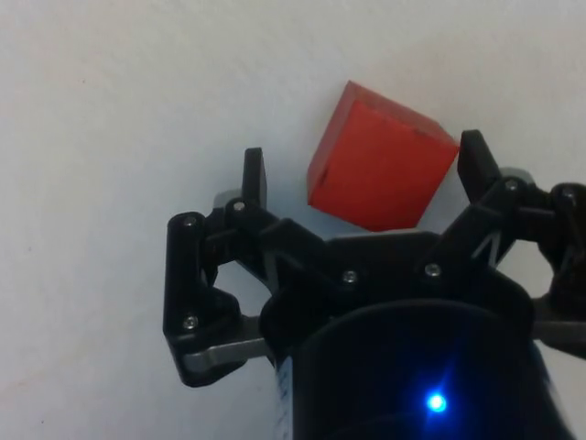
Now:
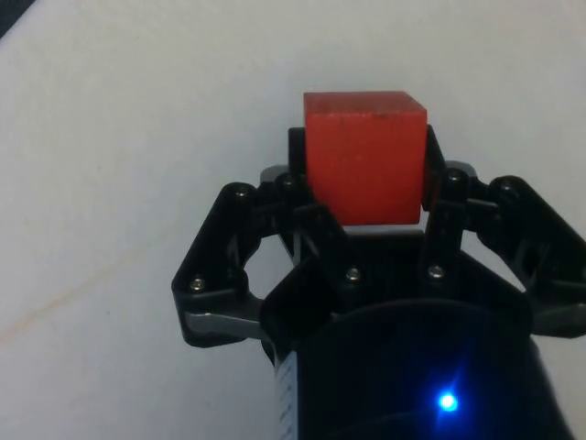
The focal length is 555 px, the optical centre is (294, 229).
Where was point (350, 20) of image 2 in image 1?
[376, 75]
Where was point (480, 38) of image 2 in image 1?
[545, 107]
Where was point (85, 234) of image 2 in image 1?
[10, 329]
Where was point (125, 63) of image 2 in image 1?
[65, 117]
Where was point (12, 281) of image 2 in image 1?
out of view
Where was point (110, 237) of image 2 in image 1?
[43, 334]
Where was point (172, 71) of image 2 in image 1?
[130, 129]
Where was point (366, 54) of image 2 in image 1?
hidden
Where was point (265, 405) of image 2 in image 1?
out of view
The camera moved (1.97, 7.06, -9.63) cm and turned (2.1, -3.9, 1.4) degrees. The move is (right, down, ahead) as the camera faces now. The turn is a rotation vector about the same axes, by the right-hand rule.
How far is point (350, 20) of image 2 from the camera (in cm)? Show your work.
In image 1: (376, 75)
Lens distortion: small
Corrected for the turn = (376, 75) rotated by (-2.1, 3.9, -1.4) degrees = (411, 93)
Disparity in y = 93 - 20 = 73 px
Pixels from centre = 93 - 229 = -136 px
Depth = (focal length * move down - pixels from centre * move ahead) / disparity = (555 * 7.06 - (-136) * (-9.63)) / 73 = (3918.3 - 1309.68) / 73 = 2608.62 / 73 = 35.7 cm
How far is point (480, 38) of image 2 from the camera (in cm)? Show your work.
In image 1: (545, 107)
Lens distortion: small
Corrected for the turn = (545, 107) rotated by (-2.1, 3.9, -1.4) degrees = (587, 118)
Disparity in x = 587 - 480 = 107 px
Pixels from centre = 587 - 294 = 293 px
Depth = (focal length * move right - pixels from centre * move ahead) / disparity = (555 * 1.97 - 293 * (-9.63)) / 107 = (1093.35 - (-2821.59)) / 107 = 3914.94 / 107 = 36.6 cm
